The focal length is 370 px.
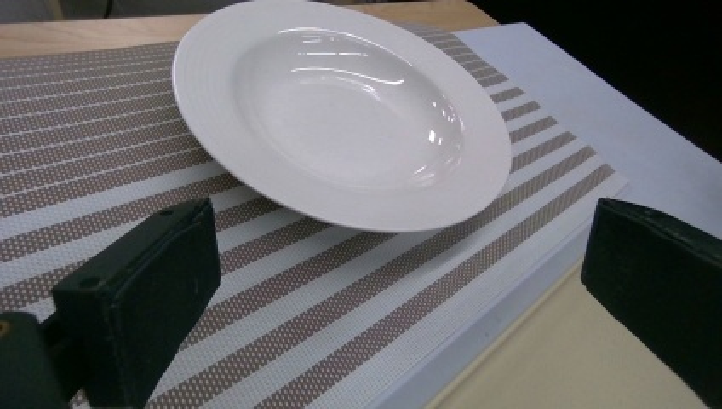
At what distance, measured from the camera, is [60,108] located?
20.5 centimetres

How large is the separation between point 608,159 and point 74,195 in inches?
16.19

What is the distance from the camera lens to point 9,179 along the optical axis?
0.562ft

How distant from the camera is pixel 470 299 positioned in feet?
0.668

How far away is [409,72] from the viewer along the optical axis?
290mm

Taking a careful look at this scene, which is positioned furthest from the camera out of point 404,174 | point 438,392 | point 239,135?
point 404,174

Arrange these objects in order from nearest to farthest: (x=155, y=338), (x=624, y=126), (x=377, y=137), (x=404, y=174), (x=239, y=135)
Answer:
(x=155, y=338) → (x=239, y=135) → (x=404, y=174) → (x=377, y=137) → (x=624, y=126)

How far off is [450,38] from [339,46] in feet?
0.595

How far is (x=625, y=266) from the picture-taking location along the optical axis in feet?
0.260

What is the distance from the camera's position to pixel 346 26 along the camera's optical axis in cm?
29.0

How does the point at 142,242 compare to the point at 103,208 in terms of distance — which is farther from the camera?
the point at 103,208

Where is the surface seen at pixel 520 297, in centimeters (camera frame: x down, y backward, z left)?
(5.4, -21.4, -9.2)

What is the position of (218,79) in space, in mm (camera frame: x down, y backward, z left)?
(-71, -210, 81)

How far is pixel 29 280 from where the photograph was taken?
148 mm

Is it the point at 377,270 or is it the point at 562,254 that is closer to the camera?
the point at 377,270

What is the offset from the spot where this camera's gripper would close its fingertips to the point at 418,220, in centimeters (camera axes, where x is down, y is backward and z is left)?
(0.6, -7.1, -1.8)

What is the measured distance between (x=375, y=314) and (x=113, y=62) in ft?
0.769

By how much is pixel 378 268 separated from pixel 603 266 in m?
0.125

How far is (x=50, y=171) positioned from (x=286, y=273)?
0.126 m

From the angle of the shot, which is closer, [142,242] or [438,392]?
[142,242]

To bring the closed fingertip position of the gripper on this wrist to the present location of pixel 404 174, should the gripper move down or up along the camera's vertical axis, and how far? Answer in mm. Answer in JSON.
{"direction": "up", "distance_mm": 21}

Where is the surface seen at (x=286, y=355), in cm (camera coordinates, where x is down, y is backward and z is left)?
(6.5, -15.9, 3.2)

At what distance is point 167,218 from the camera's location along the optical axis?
7.6cm

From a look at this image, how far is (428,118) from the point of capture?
0.276 m

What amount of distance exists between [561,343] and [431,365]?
0.080 metres

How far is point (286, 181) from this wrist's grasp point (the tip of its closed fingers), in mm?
80

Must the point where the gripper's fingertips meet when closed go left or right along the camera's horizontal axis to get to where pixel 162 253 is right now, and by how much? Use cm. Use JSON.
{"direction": "left", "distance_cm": 4.6}
